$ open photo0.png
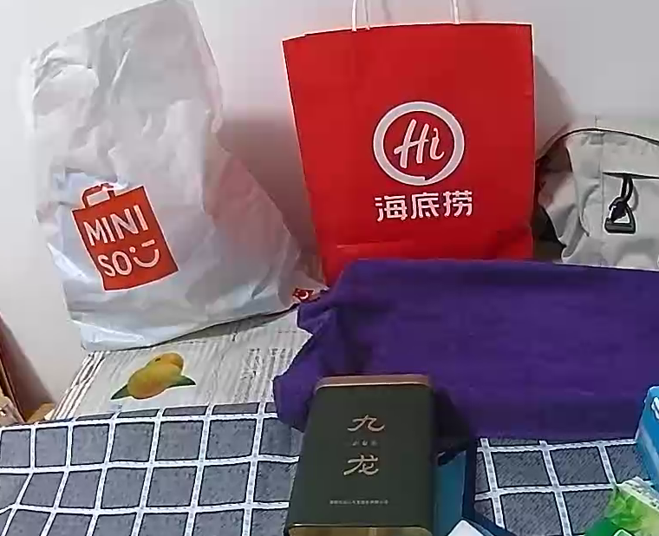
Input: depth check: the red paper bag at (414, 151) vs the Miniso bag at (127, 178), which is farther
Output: red paper bag
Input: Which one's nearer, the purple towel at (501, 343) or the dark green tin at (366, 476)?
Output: dark green tin
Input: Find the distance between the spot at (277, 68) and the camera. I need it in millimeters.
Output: 598
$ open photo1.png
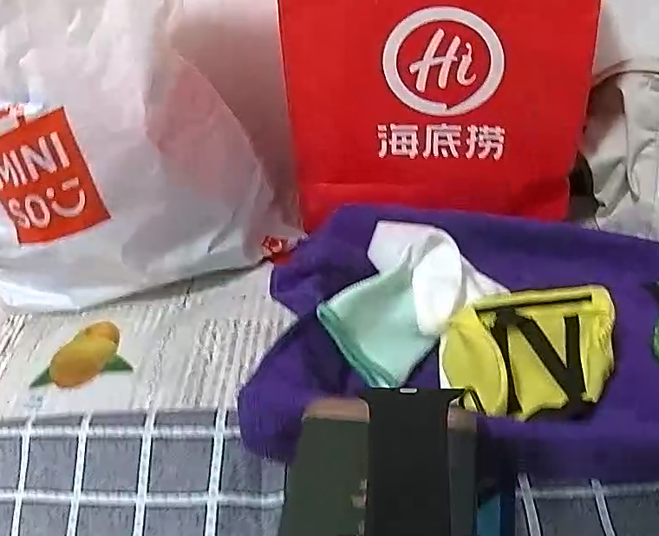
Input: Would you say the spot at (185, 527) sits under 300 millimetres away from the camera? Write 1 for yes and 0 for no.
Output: 1
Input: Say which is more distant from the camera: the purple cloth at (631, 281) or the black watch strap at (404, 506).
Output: purple cloth
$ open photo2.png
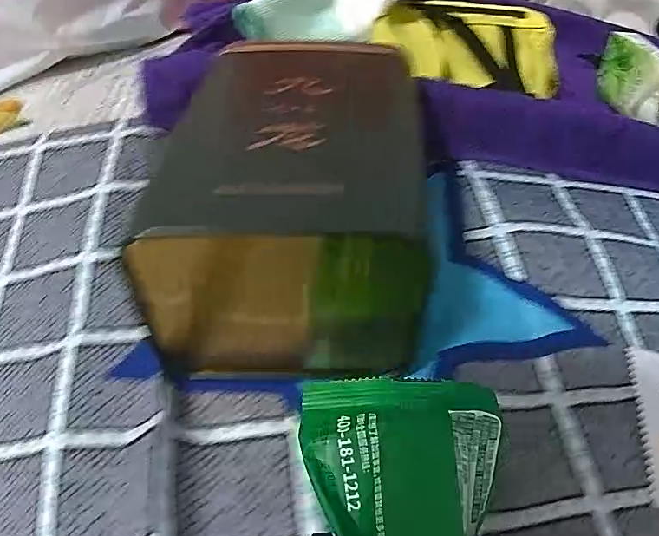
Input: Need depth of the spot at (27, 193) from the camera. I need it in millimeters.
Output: 225
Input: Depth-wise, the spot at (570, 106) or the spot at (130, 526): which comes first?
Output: spot at (130, 526)
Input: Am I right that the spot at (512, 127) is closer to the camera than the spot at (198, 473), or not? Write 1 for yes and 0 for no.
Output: 0
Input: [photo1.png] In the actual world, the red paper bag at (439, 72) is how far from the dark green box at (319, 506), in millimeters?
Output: 307
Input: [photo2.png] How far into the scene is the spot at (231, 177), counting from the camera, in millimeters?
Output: 136
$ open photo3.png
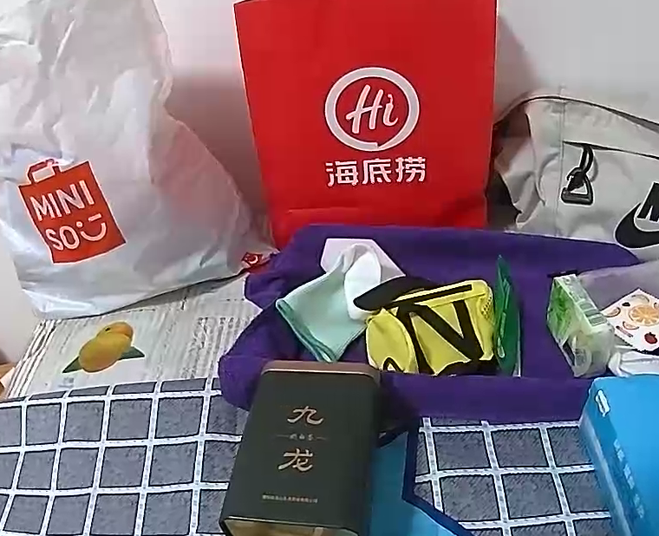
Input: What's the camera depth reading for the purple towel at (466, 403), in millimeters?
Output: 359
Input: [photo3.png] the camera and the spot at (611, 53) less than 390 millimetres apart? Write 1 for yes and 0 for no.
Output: 0
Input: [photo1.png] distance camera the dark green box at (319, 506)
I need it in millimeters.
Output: 191
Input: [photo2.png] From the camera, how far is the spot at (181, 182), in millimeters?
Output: 137
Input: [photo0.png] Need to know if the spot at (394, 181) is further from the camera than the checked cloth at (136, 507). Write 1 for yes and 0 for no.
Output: 1
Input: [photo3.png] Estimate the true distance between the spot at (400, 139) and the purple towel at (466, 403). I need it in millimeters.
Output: 265
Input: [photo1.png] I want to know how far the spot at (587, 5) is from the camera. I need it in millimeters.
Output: 325
